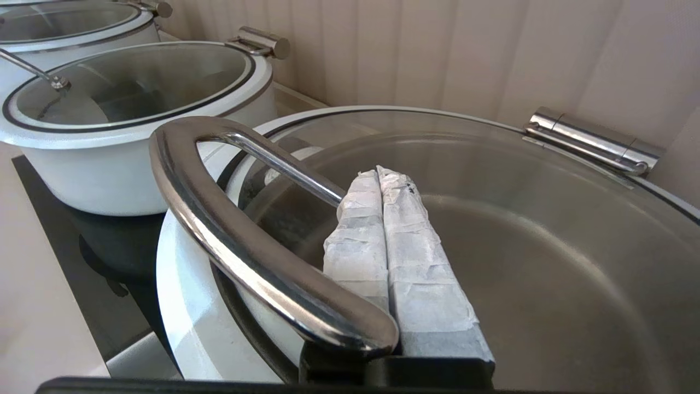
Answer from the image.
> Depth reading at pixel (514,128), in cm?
Somewhere near 35.2 cm.
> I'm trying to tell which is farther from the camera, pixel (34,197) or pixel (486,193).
I'd go with pixel (34,197).
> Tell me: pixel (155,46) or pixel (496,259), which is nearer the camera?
The nearer one is pixel (496,259).
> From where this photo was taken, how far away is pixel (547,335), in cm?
Somewhere near 24.6 cm.
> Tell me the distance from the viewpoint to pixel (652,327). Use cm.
Estimated at 22.3 cm.
